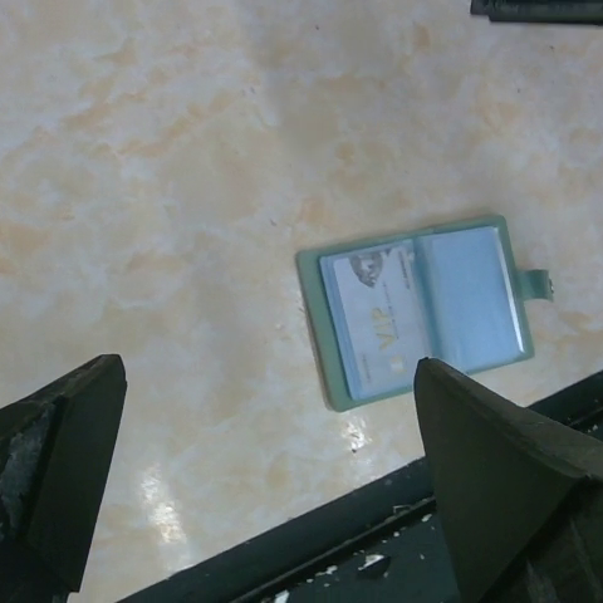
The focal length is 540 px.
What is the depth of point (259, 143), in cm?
35.0
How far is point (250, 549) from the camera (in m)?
0.324
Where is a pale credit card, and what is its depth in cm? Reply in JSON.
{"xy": [368, 275], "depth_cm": 35.3}
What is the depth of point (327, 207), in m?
0.358
